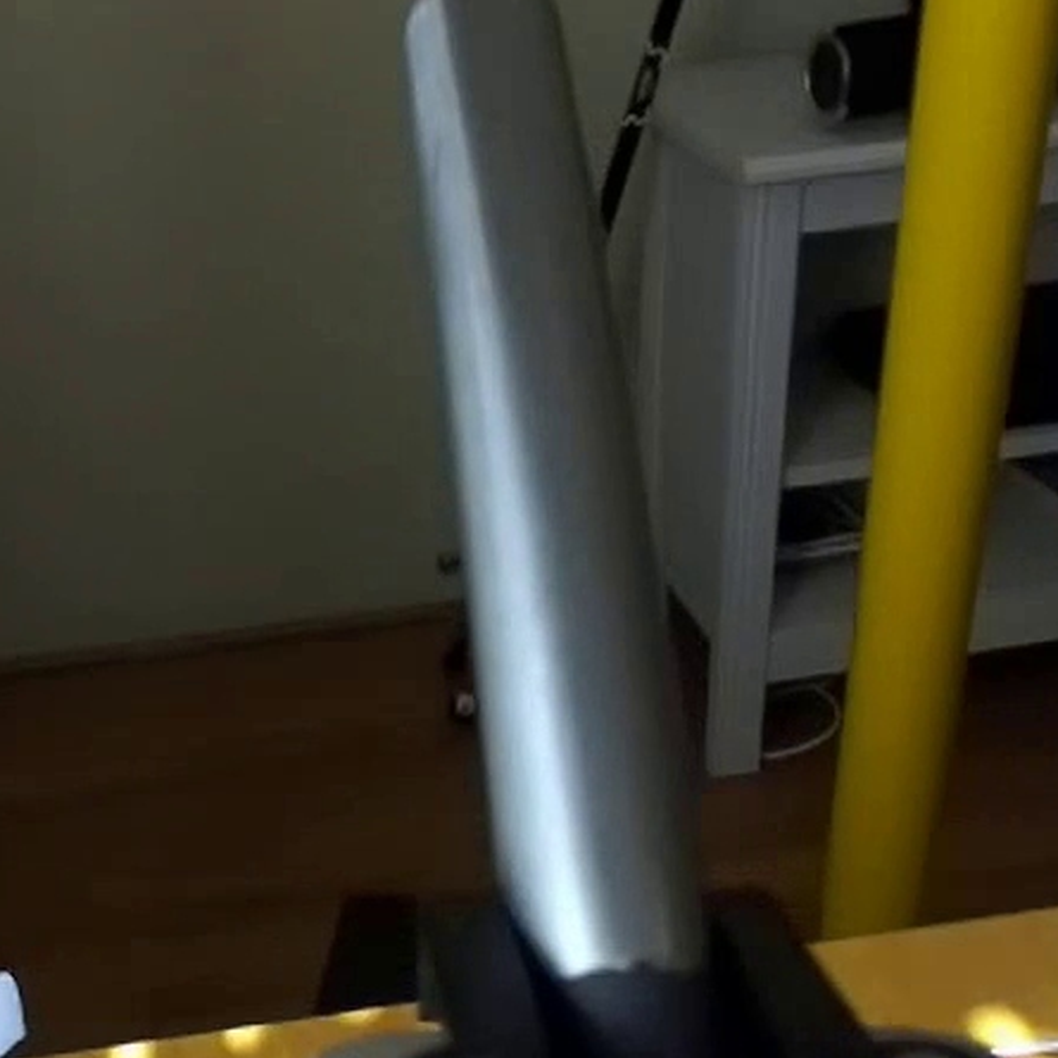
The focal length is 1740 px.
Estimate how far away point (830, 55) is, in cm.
142.9
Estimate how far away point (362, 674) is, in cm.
204.1
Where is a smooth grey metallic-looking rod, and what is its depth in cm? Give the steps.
Position in the image: (562, 581)
Opposite edges: (457, 486), (639, 465)
Apparent span = √((639 − 457)² + (486 − 465)²) = 183 px
Real span ≈ 1.7 cm
Depth = focal length × real span / apparent span = 1740 × 1.7 / 183 = 16.2 cm
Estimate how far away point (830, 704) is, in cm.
186.9
